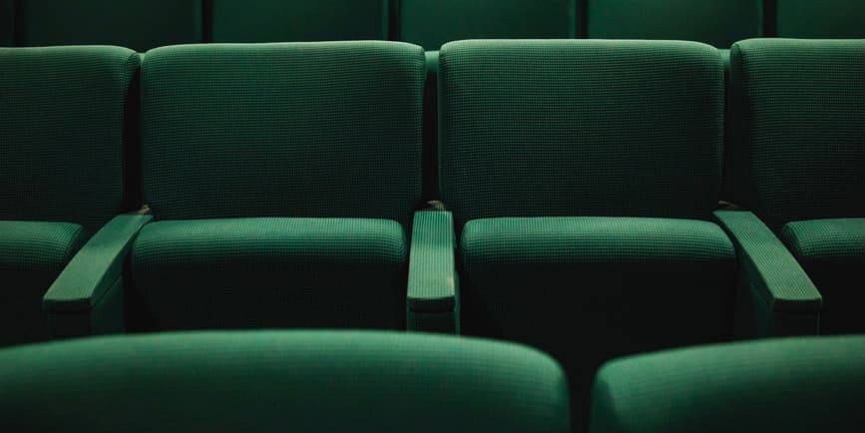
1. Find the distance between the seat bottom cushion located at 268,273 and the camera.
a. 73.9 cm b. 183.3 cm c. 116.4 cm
b.
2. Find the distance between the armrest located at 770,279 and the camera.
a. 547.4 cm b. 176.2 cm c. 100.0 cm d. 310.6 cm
b.
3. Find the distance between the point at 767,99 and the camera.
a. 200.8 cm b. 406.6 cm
a.
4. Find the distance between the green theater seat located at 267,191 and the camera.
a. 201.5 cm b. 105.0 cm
a.
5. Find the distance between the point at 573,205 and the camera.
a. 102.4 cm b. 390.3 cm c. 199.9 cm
c.
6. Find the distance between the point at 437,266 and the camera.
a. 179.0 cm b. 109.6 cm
a.
